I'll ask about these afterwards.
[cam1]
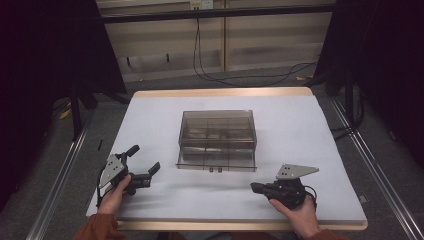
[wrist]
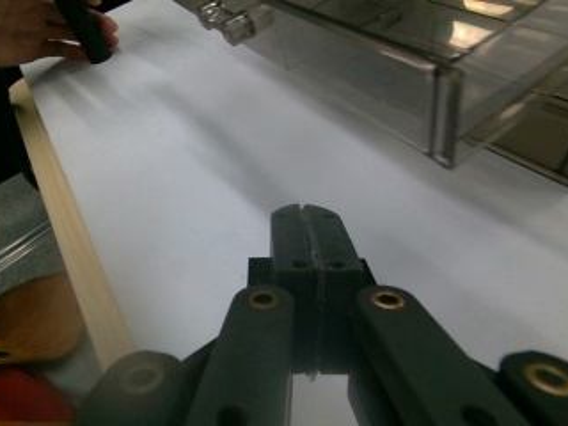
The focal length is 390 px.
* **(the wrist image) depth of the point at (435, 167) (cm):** 19.9
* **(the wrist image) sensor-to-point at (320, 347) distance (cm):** 7.9
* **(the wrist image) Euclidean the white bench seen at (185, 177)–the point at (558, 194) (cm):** 19.0
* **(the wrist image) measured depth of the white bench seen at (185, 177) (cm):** 23.1
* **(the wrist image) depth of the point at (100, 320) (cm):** 18.5
